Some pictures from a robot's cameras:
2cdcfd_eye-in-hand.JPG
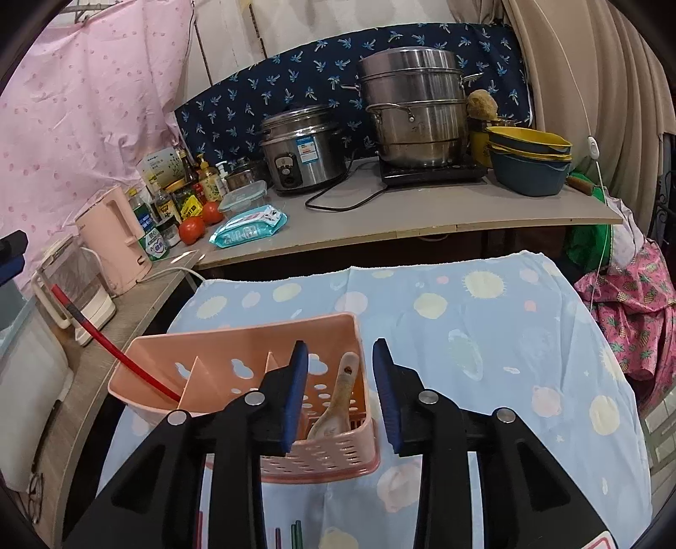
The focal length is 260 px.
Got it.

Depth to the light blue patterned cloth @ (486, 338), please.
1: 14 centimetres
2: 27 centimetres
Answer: 2
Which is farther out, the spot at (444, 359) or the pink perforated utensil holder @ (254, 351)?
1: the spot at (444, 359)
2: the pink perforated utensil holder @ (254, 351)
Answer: 1
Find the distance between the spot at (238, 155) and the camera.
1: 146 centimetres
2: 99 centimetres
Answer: 2
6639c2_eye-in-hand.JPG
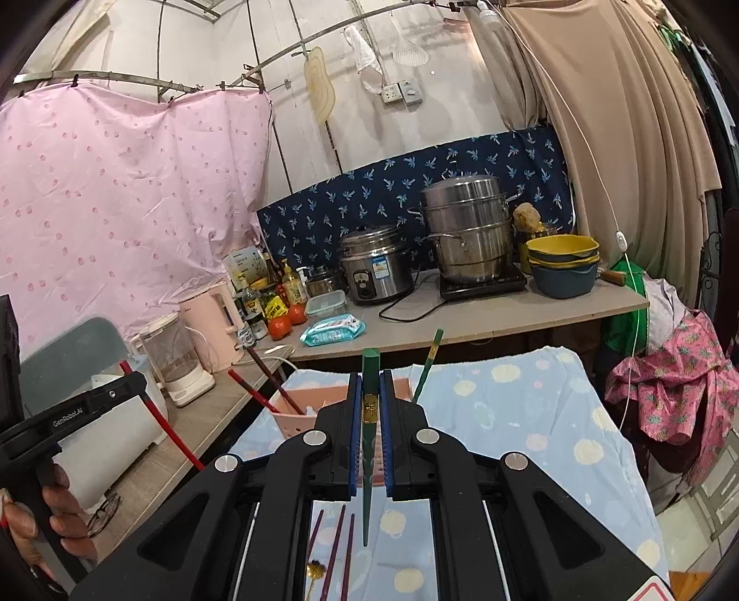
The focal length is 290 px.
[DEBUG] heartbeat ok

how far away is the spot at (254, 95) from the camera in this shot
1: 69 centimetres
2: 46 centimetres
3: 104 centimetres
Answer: 3
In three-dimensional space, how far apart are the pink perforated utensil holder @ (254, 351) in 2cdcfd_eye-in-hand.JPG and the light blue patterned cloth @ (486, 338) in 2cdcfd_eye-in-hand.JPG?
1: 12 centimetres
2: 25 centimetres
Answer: 2
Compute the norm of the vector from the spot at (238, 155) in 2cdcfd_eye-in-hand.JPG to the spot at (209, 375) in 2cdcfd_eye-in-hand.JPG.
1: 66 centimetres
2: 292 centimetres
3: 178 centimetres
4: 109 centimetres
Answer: 4
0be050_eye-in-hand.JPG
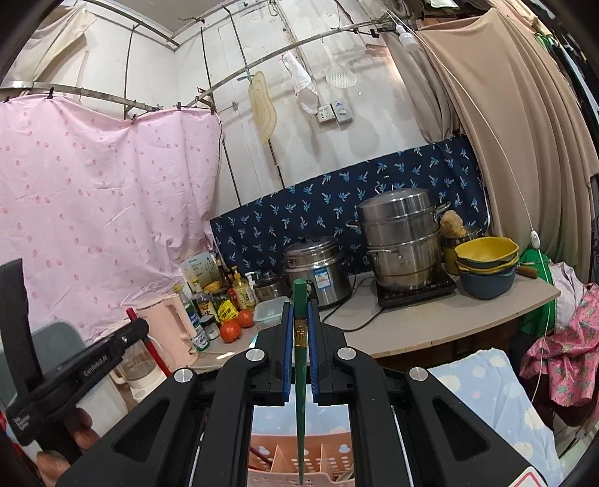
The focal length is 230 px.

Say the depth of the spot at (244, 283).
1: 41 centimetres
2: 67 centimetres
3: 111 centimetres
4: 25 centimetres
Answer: 3
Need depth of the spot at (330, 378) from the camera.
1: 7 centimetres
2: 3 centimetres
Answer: 1
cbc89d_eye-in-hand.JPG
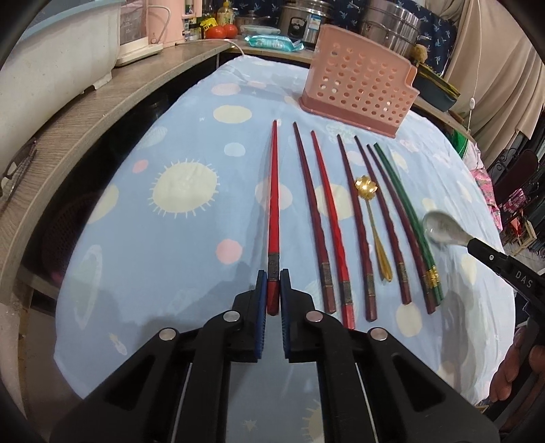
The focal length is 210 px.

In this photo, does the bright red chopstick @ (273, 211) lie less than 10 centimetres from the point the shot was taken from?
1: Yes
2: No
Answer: 2
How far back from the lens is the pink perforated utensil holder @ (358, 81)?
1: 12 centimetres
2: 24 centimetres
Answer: 2
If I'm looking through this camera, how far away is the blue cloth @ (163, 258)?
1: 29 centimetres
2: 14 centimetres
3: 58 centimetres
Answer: 2
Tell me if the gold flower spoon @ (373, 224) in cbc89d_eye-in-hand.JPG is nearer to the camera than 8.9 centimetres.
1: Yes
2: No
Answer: 2
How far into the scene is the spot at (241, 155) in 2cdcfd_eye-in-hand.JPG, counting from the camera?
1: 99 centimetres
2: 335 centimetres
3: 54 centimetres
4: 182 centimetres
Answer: 1
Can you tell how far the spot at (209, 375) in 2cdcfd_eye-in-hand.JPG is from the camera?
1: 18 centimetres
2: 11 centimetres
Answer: 1
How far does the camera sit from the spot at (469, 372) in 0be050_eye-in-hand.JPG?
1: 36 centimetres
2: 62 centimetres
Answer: 1
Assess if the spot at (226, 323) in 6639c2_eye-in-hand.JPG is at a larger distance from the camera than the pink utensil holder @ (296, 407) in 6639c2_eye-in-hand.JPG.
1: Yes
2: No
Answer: 1
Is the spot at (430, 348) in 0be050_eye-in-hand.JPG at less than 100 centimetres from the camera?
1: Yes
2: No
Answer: 1
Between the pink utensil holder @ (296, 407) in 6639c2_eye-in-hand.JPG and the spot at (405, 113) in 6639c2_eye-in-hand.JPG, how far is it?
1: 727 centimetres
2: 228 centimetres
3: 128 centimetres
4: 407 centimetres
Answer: 3
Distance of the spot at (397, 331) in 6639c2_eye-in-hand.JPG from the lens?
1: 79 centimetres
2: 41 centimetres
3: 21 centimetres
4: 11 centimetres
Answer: 1
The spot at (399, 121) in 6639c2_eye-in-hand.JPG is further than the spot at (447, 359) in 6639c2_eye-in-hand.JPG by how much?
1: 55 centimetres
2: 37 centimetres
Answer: 2
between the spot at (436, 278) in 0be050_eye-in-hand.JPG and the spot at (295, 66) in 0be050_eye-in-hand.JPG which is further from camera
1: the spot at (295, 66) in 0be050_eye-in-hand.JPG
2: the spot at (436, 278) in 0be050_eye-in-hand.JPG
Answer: 1
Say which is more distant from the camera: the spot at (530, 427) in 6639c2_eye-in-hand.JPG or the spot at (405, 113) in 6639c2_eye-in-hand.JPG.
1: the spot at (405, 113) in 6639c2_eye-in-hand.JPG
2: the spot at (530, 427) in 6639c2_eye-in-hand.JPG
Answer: 1
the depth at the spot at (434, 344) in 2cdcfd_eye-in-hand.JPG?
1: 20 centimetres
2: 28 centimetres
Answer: 2
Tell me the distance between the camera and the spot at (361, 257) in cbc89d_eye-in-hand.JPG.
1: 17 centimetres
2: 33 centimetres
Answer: 1
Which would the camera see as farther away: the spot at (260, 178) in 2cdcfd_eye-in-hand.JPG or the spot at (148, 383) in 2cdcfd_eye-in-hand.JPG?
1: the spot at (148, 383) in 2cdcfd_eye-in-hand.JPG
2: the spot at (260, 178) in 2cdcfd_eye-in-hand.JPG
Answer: 2
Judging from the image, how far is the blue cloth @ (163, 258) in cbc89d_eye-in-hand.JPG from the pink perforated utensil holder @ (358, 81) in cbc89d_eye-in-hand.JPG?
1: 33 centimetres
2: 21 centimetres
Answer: 1
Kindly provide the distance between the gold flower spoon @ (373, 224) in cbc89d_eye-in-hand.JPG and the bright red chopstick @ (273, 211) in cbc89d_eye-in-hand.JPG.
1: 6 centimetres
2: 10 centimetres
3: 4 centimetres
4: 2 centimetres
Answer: 2
